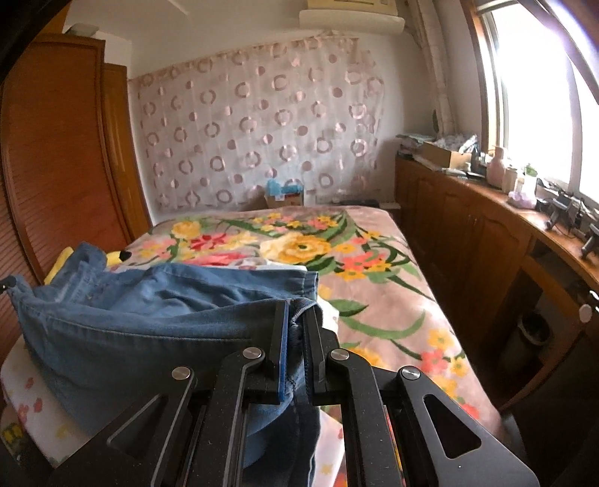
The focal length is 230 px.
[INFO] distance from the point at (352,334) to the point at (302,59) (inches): 78
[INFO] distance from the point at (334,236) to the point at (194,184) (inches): 61
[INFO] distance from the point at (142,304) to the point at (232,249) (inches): 30
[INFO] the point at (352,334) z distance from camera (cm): 58
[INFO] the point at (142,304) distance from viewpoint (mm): 319
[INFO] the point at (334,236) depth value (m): 1.08
